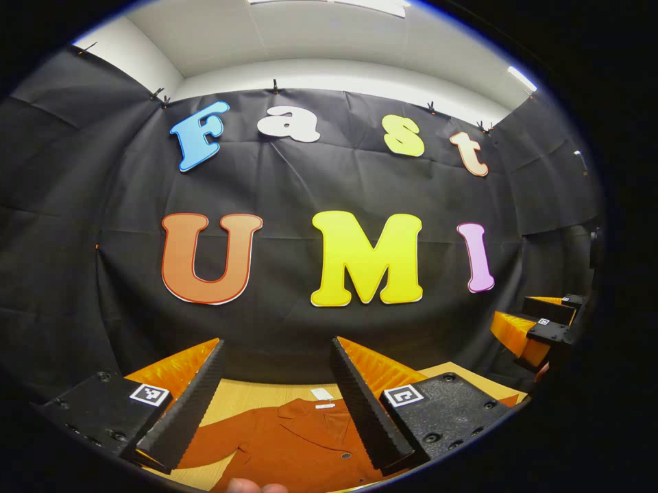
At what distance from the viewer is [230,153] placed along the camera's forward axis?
26.99 inches

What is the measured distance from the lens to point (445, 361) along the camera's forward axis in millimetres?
733

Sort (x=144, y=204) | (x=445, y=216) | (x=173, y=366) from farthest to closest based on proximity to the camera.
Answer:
(x=445, y=216) → (x=144, y=204) → (x=173, y=366)

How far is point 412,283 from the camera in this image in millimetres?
698

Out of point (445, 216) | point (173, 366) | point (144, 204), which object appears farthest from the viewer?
point (445, 216)

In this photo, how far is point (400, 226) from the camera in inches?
28.23

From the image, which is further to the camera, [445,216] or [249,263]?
[445,216]

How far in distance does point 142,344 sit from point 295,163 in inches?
37.39

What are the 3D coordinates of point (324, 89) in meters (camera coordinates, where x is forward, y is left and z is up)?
(0.812, -0.032, 0.870)

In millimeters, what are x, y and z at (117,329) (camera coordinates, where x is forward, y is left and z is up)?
(455, 745, -353)

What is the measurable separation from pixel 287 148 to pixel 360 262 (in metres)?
0.517

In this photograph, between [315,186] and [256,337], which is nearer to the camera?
[256,337]

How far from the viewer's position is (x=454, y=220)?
2.599 ft

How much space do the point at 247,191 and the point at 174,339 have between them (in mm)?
632

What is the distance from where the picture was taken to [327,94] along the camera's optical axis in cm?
80.6

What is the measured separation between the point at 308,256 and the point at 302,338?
0.287m

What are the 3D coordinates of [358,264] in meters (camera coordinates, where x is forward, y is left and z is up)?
(0.666, -0.090, -0.062)

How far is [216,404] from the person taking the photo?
42.0 centimetres

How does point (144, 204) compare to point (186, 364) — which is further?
point (144, 204)

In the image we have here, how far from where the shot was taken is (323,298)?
0.631 meters

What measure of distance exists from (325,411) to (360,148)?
1.018 metres

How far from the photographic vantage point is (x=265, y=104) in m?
0.753

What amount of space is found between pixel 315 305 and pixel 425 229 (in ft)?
1.612
